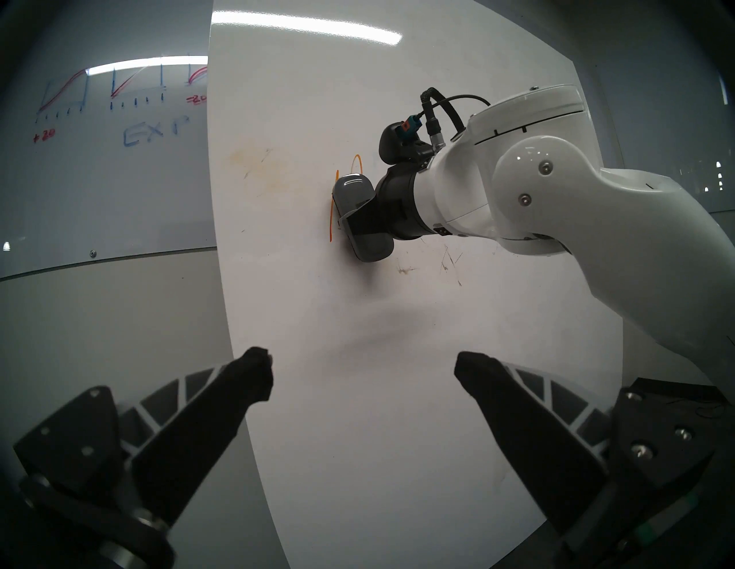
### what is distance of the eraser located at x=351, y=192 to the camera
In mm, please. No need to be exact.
Around 377 millimeters.

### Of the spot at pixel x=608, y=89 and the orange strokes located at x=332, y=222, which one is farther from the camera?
The spot at pixel x=608, y=89.

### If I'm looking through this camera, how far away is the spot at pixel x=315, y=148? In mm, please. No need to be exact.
Around 395 millimeters.

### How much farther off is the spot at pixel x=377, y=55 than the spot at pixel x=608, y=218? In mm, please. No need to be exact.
Around 320 millimeters.

